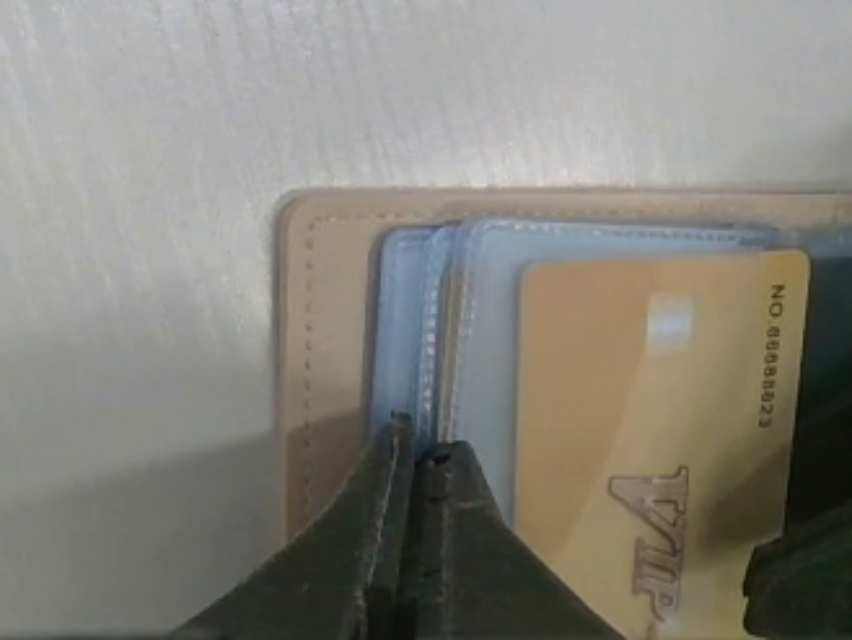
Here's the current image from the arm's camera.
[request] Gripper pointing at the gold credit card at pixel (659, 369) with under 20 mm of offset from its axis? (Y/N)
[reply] N
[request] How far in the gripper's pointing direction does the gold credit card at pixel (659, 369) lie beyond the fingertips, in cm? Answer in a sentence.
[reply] The forward distance from the fingertips along the approach axis to the gold credit card at pixel (659, 369) is 1.6 cm.
